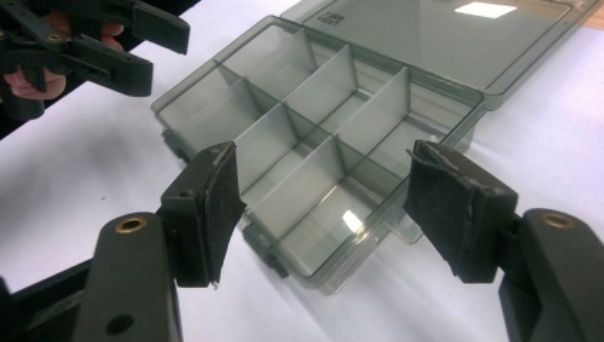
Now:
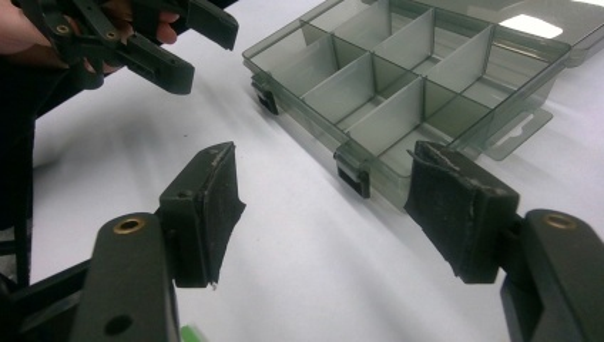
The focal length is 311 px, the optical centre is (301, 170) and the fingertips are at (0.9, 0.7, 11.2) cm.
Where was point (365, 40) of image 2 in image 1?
[286, 77]
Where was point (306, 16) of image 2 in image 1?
[221, 54]
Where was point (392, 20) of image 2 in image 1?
[314, 53]
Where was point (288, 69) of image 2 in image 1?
[199, 123]
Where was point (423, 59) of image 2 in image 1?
[350, 93]
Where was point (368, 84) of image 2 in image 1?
[288, 133]
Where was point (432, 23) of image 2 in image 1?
[350, 59]
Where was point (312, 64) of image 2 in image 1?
[226, 115]
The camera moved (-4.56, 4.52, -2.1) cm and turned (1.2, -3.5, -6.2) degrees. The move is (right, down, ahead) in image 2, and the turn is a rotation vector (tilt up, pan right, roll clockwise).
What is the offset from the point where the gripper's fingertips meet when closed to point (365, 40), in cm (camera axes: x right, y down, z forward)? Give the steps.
Same point in image 1: (286, 77)
Lens distortion: small
Without the rotation = (286, 77) rotated by (-1.2, 3.5, 6.2) degrees = (315, 84)
Parallax in x = 315 - 365 = -50 px
Pixels from centre = 315 - 301 = 14 px
Depth = (focal length * move right - pixels from centre * move ahead) / parallax = (311 * (-4.56) - 14 * (-2.1)) / (-50) = (-1418.16 - (-29.4)) / (-50) = -1388.76 / (-50) = 27.8 cm
Right of the camera = (x - centre x) * depth / focal length = (365 - 301) * 27.8 / 311 = 5.7 cm
Down from the camera = (y - centre y) * depth / focal length = (40 - 170) * 27.8 / 311 = -11.6 cm
From the fingertips = (right, down, depth) - fingertips = (5.7, -11.6, 27.8) - (0.9, 0.7, 11.2) = (4.8, -12.3, 16.6) cm
Is that point where the fingertips would close? no
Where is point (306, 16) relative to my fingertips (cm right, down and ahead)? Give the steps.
Same point in image 1: (221, 54)
Lens distortion: small
Without the rotation = (221, 54) rotated by (-1.2, 3.5, 6.2) degrees = (254, 56)
Parallax in x = 254 - 306 = -52 px
Pixels from centre = 254 - 301 = -47 px
Depth = (focal length * move right - pixels from centre * move ahead) / parallax = (311 * (-4.56) - (-47) * (-2.1)) / (-52) = (-1418.16 - 98.7) / (-52) = -1516.86 / (-52) = 29.2 cm
Right of the camera = (x - centre x) * depth / focal length = (306 - 301) * 29.2 / 311 = 0.5 cm
Down from the camera = (y - centre y) * depth / focal length = (16 - 170) * 29.2 / 311 = -14.5 cm
From the fingertips = (right, down, depth) - fingertips = (0.5, -14.5, 29.2) - (0.9, 0.7, 11.2) = (-0.4, -15.2, 18.0) cm
Is that point where the fingertips would close? no
